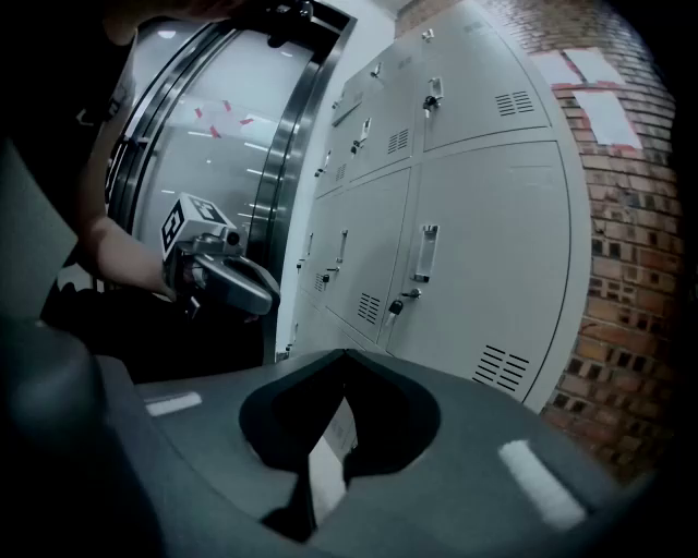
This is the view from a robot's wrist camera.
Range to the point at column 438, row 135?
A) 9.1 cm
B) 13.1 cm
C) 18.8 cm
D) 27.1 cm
D) 27.1 cm

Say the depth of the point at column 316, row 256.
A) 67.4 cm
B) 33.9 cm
A) 67.4 cm

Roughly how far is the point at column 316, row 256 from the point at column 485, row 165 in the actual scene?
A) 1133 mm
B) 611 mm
B) 611 mm

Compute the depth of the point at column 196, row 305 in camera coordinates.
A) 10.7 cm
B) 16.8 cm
B) 16.8 cm

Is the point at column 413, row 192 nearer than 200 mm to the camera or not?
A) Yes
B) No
B) No

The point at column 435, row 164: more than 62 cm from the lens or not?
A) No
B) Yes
A) No

